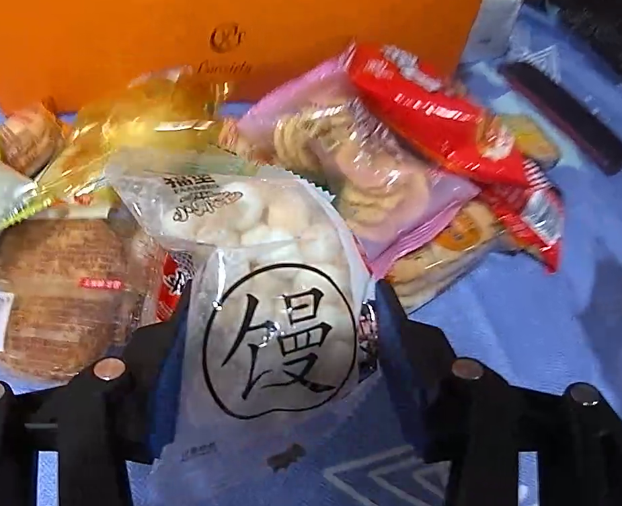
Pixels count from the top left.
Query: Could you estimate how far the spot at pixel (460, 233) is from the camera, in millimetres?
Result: 199mm
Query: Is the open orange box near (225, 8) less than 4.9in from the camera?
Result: No
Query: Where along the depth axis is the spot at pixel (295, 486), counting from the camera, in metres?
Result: 0.144m
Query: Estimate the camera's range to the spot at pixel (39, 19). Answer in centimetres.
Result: 16.6cm
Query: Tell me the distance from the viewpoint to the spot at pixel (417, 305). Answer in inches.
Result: 7.7in
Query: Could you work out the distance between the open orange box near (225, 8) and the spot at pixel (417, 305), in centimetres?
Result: 18.9cm
